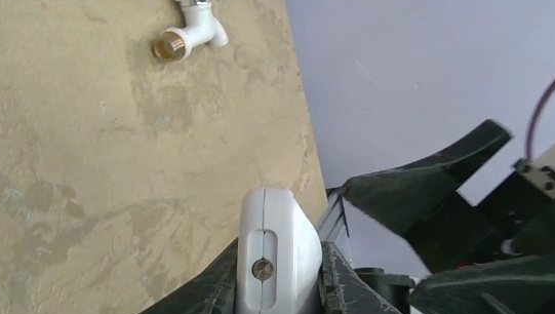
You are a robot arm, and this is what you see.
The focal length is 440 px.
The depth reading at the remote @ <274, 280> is 102mm.
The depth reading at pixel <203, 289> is 97mm.
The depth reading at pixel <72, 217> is 285mm.
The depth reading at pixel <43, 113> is 278mm.
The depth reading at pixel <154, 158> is 363mm.
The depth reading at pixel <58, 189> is 278mm.
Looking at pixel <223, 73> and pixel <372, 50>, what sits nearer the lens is pixel <223, 73>.
